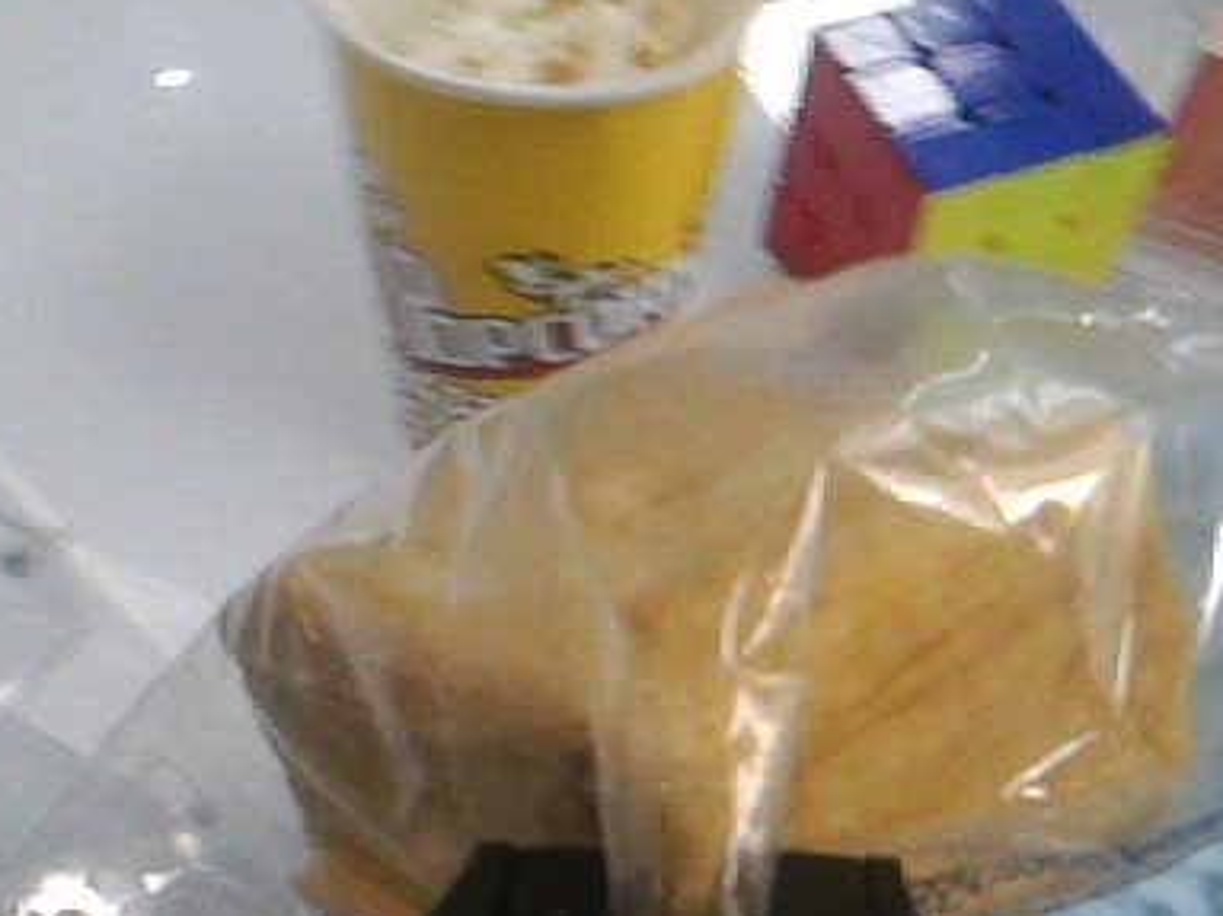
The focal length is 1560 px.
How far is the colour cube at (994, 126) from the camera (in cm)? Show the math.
Actual size ≈ 12.2 cm
Opposite edges: (788, 129), (1165, 124)
Size in the image = √((1165 - 788)² + (129 - 124)²) = 377 px
Distance from the camera = focal length × actual size / size in the image = 1560 × 12.2 / 377 = 50.5 cm
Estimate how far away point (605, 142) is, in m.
0.38
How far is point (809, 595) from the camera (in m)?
0.12
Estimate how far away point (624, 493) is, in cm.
13.9
